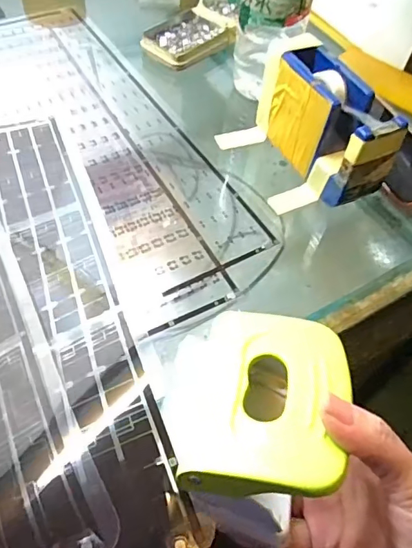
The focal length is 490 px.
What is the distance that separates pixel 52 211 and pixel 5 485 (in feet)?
0.708

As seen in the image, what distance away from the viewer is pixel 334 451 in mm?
206

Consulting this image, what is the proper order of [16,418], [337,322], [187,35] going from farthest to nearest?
[187,35]
[337,322]
[16,418]

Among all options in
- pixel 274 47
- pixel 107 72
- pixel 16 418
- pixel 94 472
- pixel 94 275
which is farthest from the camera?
pixel 107 72

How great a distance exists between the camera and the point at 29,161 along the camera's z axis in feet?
1.387

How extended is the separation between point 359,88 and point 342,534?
328 mm

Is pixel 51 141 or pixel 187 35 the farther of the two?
pixel 187 35

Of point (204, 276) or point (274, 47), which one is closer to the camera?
point (204, 276)

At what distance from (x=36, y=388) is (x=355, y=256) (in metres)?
0.475

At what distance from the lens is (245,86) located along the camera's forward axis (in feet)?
1.696

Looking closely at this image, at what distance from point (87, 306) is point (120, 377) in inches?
2.48

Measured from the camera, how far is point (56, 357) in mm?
272

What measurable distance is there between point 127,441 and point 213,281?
16.0 cm

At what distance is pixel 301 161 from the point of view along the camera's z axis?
0.436 m

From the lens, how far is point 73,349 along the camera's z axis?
273 millimetres

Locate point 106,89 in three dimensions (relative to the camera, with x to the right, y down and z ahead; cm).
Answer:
(-10.0, -18.6, 49.5)

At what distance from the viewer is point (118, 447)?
0.229m

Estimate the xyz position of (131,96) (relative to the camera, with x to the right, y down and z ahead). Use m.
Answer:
(-0.075, -0.178, 0.492)

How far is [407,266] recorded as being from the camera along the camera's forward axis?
39.8cm

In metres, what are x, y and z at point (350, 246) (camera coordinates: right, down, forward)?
(0.188, -0.036, 0.637)

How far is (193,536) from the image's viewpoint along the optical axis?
0.214 metres

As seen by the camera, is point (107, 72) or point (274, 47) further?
point (107, 72)

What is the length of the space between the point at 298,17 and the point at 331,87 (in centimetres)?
9.9
